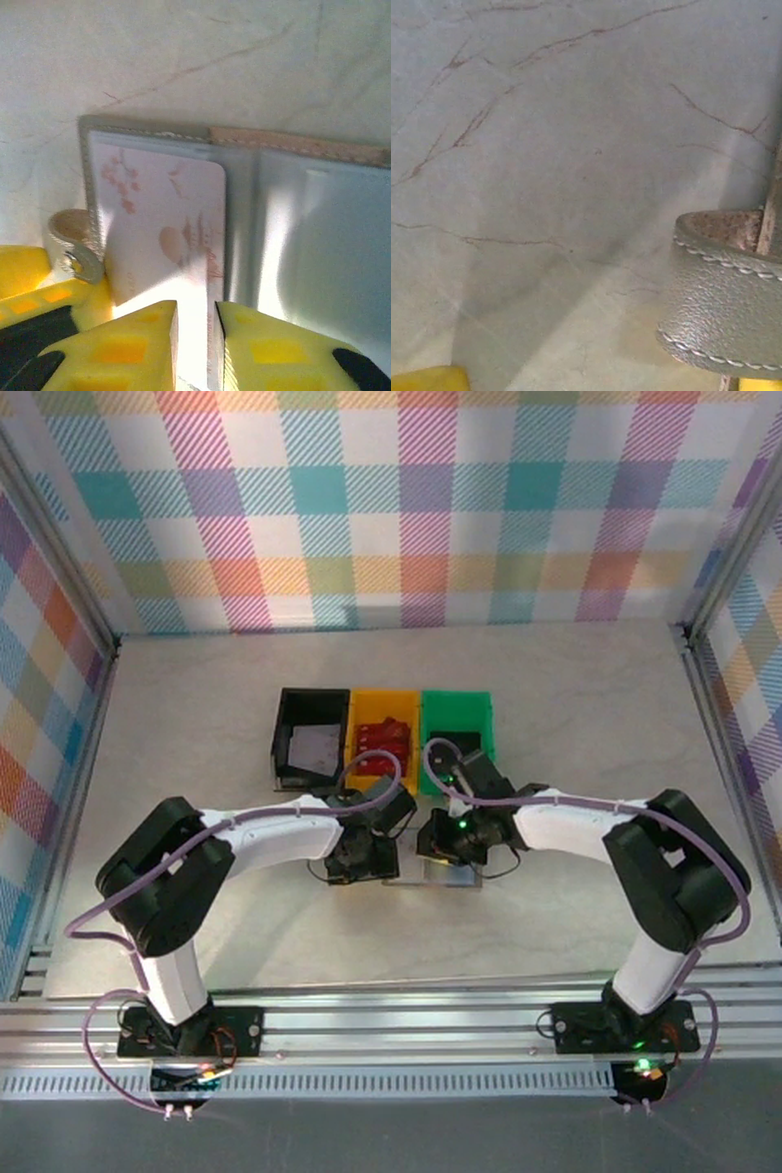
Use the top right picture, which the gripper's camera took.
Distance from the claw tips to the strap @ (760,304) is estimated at 1.6 inches.
